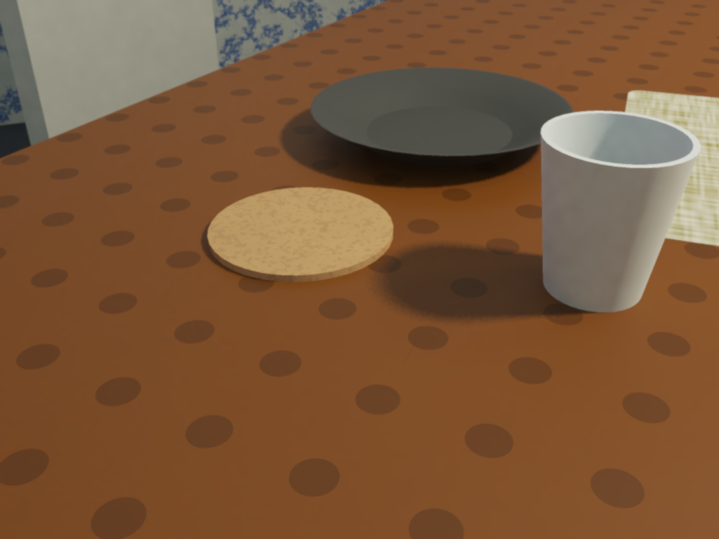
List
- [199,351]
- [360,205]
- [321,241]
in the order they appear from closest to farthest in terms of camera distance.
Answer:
[199,351] < [321,241] < [360,205]

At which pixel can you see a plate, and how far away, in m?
(438, 114), 0.576 m

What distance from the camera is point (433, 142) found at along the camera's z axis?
0.528 m

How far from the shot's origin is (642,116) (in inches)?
14.05

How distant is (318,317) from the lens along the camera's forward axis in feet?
1.157

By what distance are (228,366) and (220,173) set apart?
0.667ft

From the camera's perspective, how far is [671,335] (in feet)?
1.113

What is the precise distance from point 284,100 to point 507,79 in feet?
0.590

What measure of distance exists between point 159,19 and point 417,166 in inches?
44.64

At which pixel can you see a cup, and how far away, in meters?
(609, 203), 0.318 meters

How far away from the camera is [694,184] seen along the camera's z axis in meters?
0.474

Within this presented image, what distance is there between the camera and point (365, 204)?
17.50 inches

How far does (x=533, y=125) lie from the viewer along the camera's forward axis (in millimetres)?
537

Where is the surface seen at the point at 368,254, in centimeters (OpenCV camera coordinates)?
(0.5, -0.8, 39.5)

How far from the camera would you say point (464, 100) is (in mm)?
591

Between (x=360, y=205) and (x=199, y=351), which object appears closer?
(x=199, y=351)

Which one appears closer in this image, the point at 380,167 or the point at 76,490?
the point at 76,490

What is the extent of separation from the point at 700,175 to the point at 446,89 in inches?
8.11

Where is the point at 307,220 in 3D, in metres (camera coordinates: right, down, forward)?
(-0.029, -0.028, 0.428)
